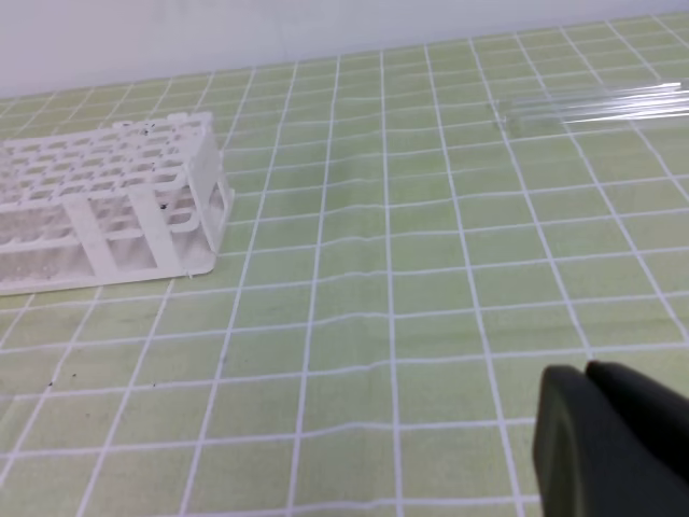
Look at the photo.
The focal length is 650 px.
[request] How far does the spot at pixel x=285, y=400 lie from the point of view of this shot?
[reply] approx. 13.0 inches
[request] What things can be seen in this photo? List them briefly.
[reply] White plastic rack, clear thin rods or tubes, dark gripper part
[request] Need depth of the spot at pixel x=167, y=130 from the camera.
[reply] approx. 18.0 inches
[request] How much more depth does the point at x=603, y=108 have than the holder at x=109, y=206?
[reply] approx. 5.4 inches
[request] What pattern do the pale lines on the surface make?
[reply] A grid of squares
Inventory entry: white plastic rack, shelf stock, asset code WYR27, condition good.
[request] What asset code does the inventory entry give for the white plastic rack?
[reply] The asset code given for the rack is WYR27.
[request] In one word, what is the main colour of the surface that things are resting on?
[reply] Green
